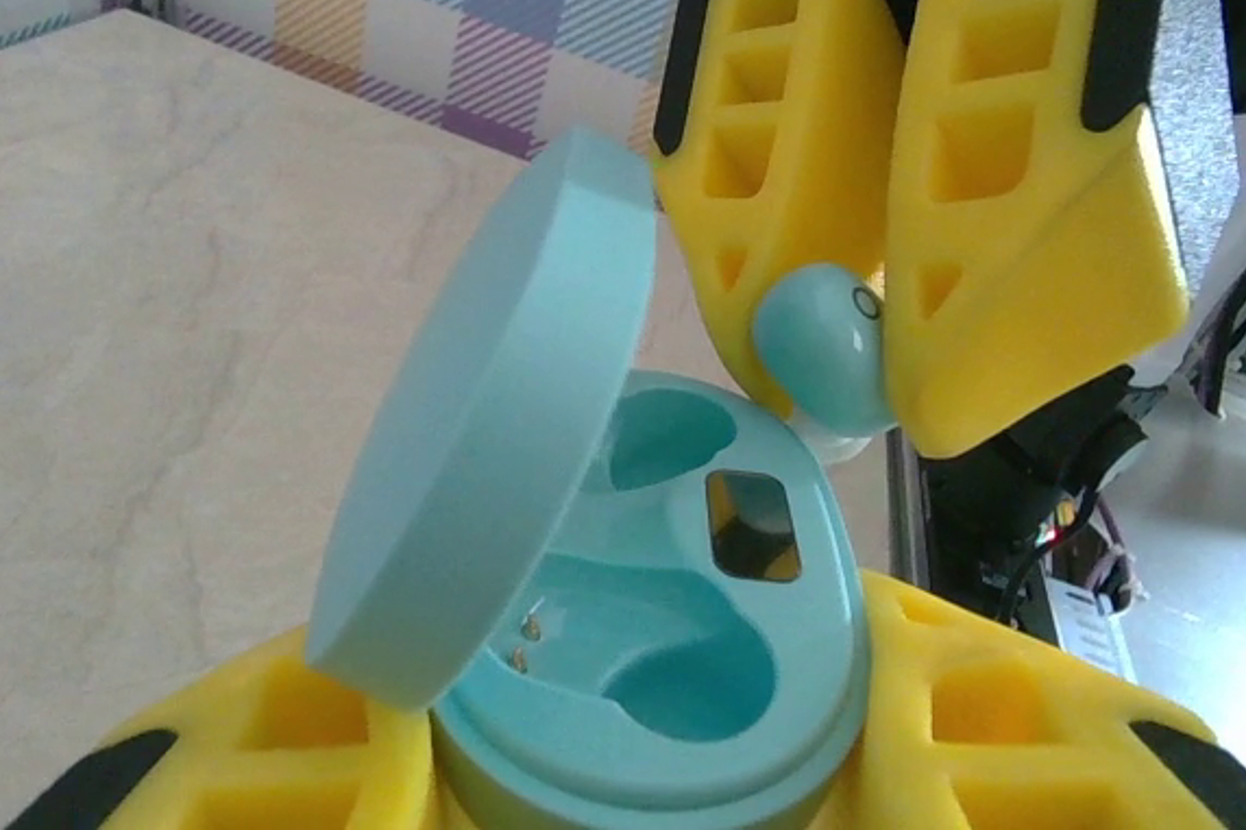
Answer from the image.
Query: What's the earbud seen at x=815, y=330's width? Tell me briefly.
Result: Best guess: 1.3 cm.
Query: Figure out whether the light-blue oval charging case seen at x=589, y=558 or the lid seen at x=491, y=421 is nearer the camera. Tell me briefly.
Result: Looks like the lid.
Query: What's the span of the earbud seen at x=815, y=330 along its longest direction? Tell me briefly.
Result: 1.9 cm, roughly.
